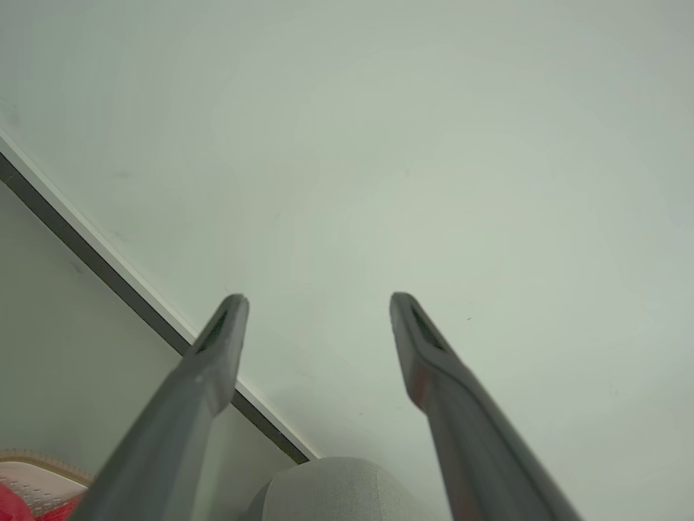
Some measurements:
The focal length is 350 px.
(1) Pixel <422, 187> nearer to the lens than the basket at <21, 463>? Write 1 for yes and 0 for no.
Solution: 0
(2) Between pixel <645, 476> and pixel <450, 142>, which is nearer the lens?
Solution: Of pixel <450, 142> and pixel <645, 476>, the lower depth value goes to pixel <450, 142>.
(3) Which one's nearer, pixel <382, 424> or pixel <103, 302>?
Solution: Weighing pixel <382, 424> against pixel <103, 302> for camera distance, the nearer is pixel <103, 302>.
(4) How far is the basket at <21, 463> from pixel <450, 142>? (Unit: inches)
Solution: The basket at <21, 463> and pixel <450, 142> sit about 27.5 inches from each other.
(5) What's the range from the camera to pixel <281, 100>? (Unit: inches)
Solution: From the viewpoint of this photo, pixel <281, 100> is 21.6 inches away.
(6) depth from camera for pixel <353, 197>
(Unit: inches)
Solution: The z-distance from the camera to pixel <353, 197> is 24.8 inches.
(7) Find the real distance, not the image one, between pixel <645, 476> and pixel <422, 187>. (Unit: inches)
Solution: From pixel <645, 476> to pixel <422, 187> it is 47.4 inches.
